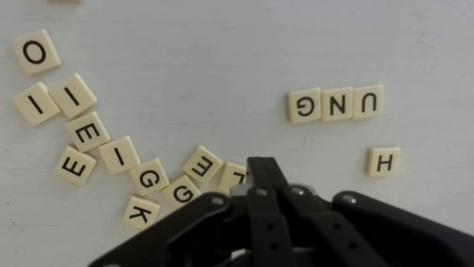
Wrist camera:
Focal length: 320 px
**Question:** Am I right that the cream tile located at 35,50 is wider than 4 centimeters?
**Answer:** No

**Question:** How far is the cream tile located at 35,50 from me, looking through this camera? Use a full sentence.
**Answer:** In camera coordinates, the cream tile located at 35,50 has a depth of 16.4 centimeters.

